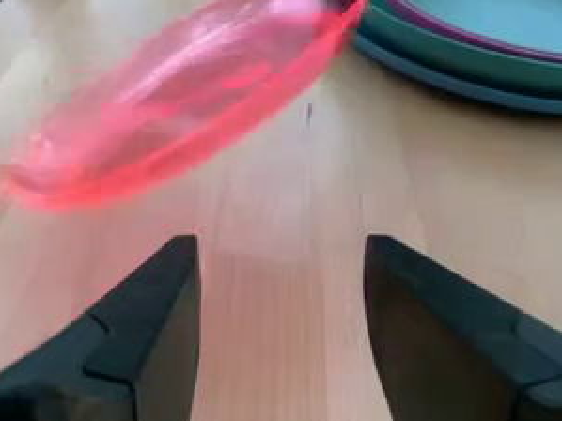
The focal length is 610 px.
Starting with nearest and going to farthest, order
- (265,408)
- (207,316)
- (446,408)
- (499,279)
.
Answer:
(446,408)
(265,408)
(207,316)
(499,279)

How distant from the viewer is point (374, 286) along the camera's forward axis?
0.330 ft

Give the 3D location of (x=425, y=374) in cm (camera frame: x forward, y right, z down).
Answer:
(8.5, 1.9, 2.2)

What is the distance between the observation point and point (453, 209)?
0.304 metres

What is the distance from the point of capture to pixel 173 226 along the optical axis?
27.1 cm

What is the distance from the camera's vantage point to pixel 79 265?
246 millimetres

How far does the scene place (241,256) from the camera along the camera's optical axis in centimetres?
26.3

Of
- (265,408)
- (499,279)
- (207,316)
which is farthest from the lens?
(499,279)

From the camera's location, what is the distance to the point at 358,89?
0.383 metres

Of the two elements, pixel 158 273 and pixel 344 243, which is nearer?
pixel 158 273

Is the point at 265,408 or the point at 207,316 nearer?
the point at 265,408

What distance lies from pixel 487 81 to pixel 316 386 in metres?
0.223

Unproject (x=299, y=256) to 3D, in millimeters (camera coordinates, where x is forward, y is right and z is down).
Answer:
(267, 7, 19)

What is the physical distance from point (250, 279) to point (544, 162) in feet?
0.614

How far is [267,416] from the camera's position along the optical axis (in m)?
0.209

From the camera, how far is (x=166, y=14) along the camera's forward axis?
43.7 cm

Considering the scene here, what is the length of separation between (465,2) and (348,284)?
286 mm

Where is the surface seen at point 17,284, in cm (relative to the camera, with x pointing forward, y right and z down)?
(23.5, -10.4, 2.9)

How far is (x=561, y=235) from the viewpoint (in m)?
0.299

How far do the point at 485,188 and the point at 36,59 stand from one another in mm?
273

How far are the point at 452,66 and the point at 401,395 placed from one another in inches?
12.02

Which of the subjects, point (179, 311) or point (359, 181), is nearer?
point (179, 311)

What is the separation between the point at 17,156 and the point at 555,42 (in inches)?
13.90
